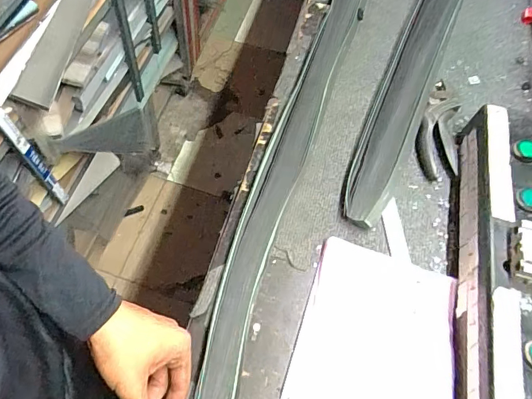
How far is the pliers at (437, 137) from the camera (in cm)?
61.0
